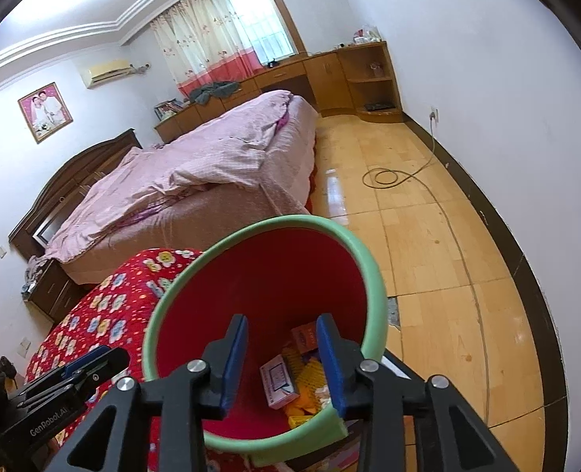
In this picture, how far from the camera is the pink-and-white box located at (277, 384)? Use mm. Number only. 328
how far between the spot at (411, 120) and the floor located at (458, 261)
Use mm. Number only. 1430
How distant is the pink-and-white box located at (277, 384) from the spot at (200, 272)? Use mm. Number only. 211
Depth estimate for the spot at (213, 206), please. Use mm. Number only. 793
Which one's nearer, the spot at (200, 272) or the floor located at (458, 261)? spot at (200, 272)
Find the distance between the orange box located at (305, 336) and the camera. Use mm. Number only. 369
